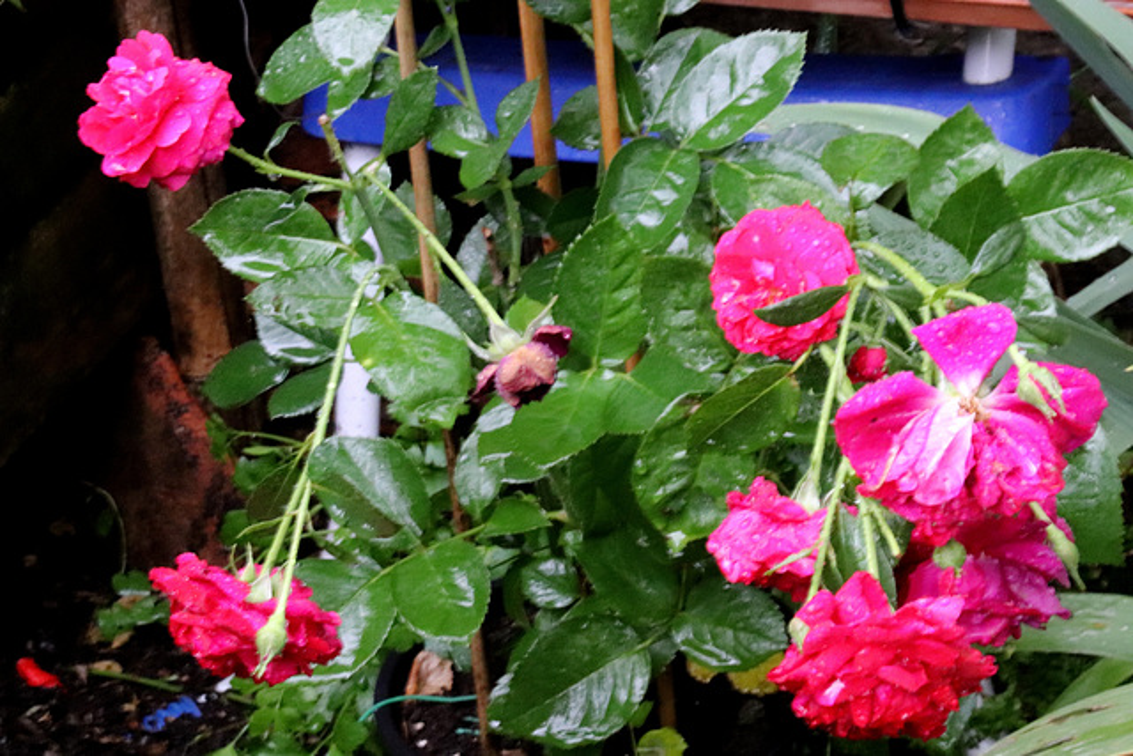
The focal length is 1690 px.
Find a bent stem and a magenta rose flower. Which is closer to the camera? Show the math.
Bent stem: pixel (303, 484), depth ~ 70.2 cm
Magenta rose flower: pixel (951, 432), depth ~ 56.0 cm
Compare the depths: 56.0 < 70.2
Closer to the camera: magenta rose flower
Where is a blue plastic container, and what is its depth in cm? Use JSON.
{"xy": [818, 80], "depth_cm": 117.8}
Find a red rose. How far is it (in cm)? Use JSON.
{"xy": [880, 664], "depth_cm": 58.4}
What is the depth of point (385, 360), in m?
0.713
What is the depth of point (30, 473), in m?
1.471
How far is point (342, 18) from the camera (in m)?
0.745
